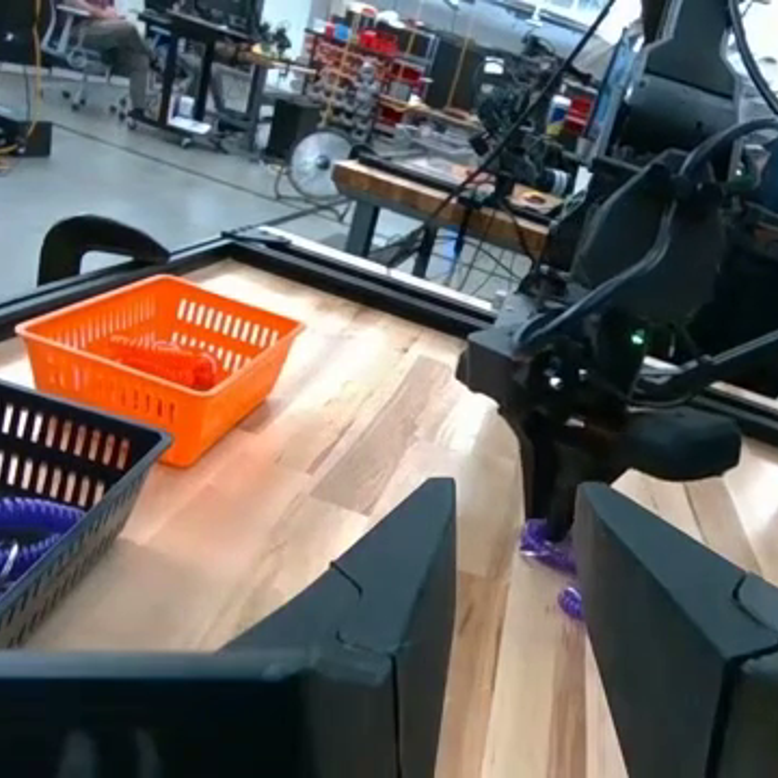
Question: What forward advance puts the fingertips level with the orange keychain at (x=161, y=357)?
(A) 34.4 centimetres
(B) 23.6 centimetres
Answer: A

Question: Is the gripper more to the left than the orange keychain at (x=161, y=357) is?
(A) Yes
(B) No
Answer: B

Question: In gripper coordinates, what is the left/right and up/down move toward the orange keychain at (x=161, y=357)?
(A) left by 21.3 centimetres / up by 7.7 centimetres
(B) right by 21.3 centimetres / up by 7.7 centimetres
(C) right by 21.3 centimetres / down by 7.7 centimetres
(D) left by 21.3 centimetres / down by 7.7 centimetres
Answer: D

